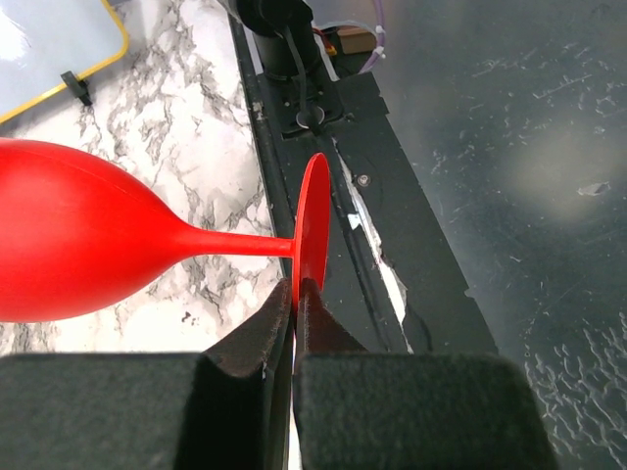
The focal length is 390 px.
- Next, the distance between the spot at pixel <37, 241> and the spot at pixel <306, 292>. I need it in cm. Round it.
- about 10 centimetres
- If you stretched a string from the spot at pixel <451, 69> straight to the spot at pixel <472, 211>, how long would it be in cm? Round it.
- about 18 centimetres
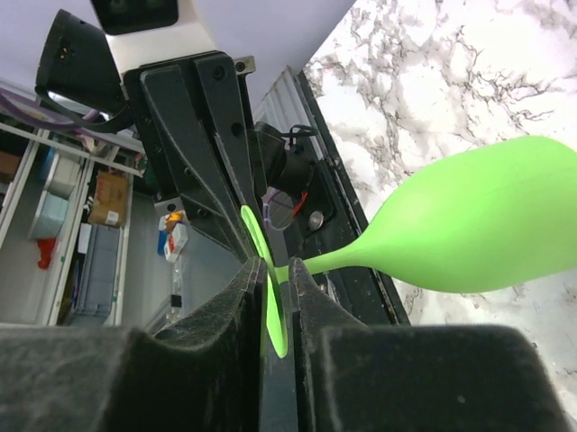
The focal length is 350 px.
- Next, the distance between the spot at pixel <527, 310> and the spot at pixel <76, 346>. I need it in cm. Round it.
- about 34 centimetres
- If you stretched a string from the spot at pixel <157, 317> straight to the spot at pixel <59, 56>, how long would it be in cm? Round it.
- about 76 centimetres
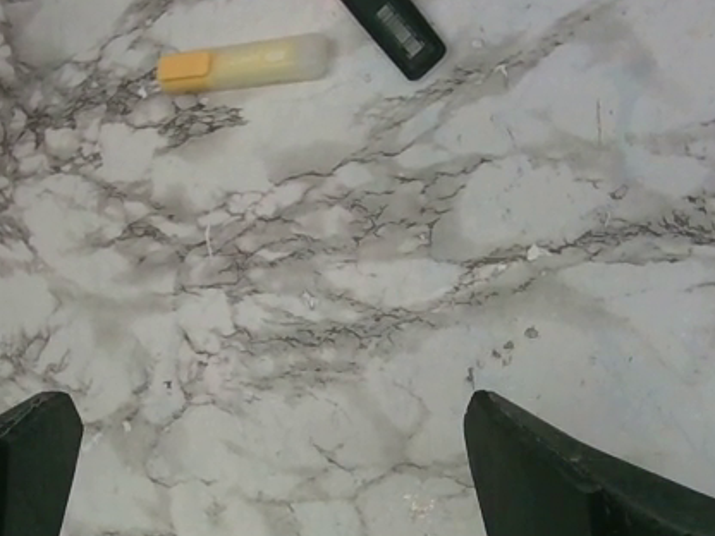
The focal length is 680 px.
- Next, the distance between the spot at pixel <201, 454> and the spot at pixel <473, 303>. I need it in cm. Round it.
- about 19 centimetres
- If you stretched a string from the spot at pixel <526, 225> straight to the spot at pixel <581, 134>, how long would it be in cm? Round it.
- about 5 centimetres
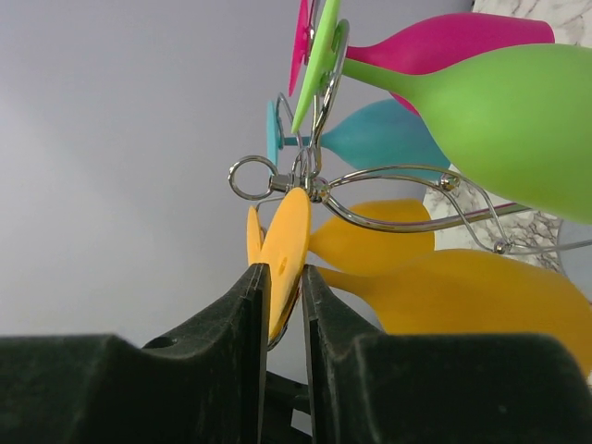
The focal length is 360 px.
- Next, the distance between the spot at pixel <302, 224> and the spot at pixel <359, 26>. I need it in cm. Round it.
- about 64 centimetres
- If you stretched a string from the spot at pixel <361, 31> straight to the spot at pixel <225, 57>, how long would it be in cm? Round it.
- about 25 centimetres
